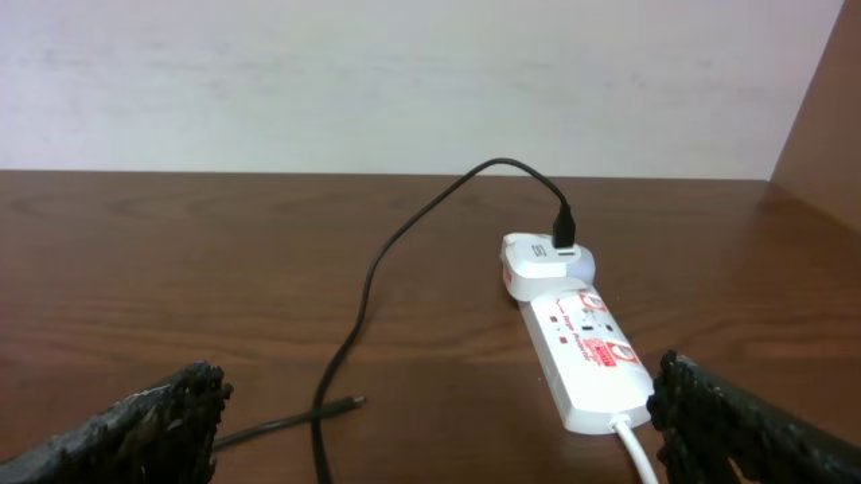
> Not the length, the width: how wide is the socket @ (584, 356), in millimeters?
63 millimeters
> How far does the socket @ (584, 356) lie from the point of view of this shot, in millimeters?
296 millimeters
